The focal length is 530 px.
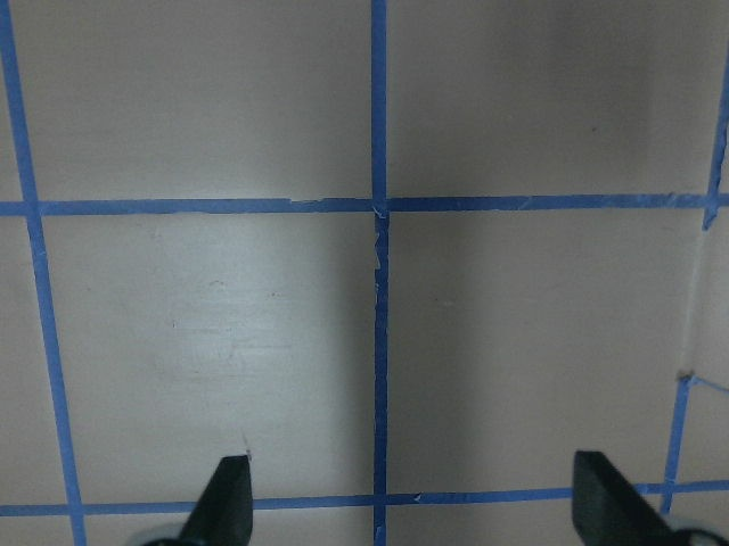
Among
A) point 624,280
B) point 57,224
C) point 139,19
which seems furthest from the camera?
point 624,280

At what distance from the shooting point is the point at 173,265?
37.7cm

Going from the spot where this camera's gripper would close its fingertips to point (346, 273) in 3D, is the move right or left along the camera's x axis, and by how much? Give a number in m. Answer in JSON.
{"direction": "left", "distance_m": 0.028}

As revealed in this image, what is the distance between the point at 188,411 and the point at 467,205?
26.1 centimetres

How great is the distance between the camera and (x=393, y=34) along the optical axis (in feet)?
1.142

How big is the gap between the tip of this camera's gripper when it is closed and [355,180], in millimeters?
244

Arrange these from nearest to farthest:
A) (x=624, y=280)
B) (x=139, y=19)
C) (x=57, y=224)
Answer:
(x=139, y=19) < (x=57, y=224) < (x=624, y=280)

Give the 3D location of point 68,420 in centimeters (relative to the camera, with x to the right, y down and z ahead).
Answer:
(-22.7, 11.1, 40.2)

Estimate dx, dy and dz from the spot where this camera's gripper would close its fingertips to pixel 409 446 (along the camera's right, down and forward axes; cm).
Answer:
(2.1, 8.0, 26.2)

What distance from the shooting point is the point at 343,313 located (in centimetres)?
39.2

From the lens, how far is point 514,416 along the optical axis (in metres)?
0.420

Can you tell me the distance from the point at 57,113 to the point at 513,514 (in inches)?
18.08

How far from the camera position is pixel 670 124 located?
37.1cm

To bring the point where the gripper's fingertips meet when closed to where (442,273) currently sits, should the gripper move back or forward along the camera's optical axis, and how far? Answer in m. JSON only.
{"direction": "forward", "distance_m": 0.229}

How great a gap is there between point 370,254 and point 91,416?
0.246 meters

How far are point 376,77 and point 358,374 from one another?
215 mm

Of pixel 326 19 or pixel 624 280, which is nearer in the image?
pixel 326 19

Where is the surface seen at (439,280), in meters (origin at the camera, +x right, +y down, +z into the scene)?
(0.053, 0.004, 0.390)

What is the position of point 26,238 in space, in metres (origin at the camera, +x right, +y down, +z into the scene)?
(-0.238, -0.026, 0.367)

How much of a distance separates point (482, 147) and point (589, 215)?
0.094m

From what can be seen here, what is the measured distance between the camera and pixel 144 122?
1.159 feet

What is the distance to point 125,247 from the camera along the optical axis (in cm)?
37.2

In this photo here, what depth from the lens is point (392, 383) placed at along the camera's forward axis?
408 millimetres

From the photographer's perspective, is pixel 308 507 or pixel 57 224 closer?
pixel 57 224

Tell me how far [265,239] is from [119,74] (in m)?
0.143

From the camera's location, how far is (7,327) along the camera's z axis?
382 millimetres

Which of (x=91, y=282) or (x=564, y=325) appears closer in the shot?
(x=91, y=282)
